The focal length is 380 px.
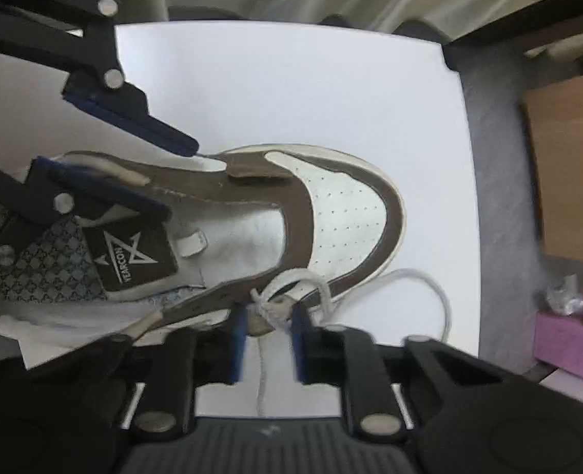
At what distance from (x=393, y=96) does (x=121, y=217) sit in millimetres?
221

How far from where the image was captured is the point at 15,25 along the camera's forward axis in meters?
0.088

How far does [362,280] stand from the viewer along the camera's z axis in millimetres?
234

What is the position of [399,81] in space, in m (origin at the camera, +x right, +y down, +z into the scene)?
(0.089, -0.124, 0.283)

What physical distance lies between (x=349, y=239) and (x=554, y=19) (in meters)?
0.214

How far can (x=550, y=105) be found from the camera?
2.252 ft

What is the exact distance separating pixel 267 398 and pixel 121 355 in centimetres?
22.0

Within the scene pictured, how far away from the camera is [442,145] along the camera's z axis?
298 millimetres

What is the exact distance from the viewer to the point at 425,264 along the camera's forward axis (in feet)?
0.990

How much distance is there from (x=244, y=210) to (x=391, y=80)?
18.0 cm

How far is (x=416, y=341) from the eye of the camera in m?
0.088

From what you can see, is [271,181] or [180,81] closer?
[271,181]

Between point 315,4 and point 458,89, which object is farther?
point 315,4

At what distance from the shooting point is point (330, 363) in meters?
0.094

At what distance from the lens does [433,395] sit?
0.067 metres

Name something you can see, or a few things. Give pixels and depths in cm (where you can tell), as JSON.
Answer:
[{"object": "chair seat", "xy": [276, 86], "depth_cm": 25.7}, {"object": "shoe", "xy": [343, 209], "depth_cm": 20.9}, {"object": "lace", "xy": [307, 276]}]

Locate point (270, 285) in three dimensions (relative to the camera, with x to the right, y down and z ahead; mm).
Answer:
(-10, 24, 189)

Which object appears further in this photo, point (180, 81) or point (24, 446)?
point (180, 81)
